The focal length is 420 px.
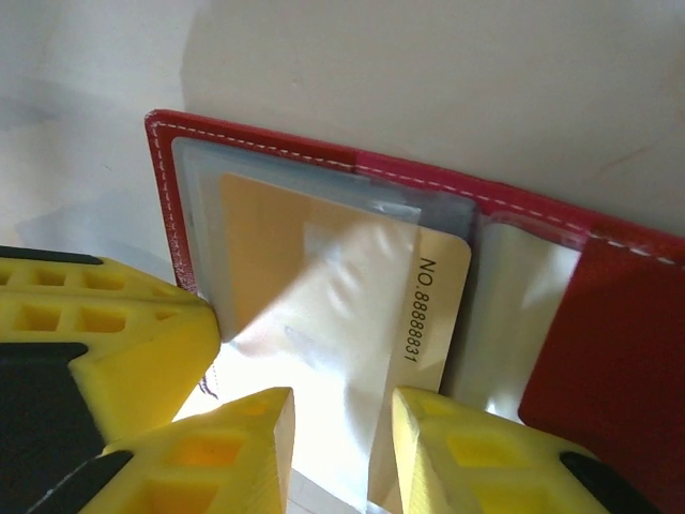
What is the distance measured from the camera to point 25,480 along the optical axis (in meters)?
0.087

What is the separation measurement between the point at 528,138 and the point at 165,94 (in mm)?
88

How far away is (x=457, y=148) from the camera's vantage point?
7.2 centimetres

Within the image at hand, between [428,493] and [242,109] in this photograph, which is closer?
[428,493]

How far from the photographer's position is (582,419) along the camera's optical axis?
74 mm

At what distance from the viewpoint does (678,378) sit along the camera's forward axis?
0.064 meters

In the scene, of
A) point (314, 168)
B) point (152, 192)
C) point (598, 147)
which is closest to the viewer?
point (598, 147)

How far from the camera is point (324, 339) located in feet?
0.326

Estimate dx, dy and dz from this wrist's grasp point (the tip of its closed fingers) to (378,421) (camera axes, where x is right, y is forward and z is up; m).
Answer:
(0.008, 0.007, -0.006)

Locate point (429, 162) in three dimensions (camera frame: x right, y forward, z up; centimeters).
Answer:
(1.6, 7.6, 1.7)

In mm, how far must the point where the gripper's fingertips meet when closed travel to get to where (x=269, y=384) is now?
34

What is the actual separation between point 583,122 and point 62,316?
110 mm

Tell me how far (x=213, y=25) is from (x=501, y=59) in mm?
61

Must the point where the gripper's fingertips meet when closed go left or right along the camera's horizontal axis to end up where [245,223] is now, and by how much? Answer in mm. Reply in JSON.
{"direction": "left", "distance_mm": 23}

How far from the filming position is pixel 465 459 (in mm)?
72

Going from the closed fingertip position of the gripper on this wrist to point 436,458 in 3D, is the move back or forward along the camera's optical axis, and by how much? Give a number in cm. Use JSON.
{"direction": "back", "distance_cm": 3.2}

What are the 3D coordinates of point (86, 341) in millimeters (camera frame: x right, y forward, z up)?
(-55, 89, -18)

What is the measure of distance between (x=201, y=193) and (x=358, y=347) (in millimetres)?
53

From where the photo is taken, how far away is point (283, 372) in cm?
11.4

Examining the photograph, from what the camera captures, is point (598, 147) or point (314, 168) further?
point (314, 168)

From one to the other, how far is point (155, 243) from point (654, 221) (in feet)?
0.442

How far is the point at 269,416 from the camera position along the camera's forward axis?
0.075 meters

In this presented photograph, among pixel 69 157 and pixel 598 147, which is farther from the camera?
pixel 69 157

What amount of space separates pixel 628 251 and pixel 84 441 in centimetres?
10.9

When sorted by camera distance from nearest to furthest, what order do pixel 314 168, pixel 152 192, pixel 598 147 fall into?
pixel 598 147
pixel 314 168
pixel 152 192

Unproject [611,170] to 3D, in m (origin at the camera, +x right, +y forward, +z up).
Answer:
(0.040, 0.061, 0.013)

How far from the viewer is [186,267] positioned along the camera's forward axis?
0.121 metres
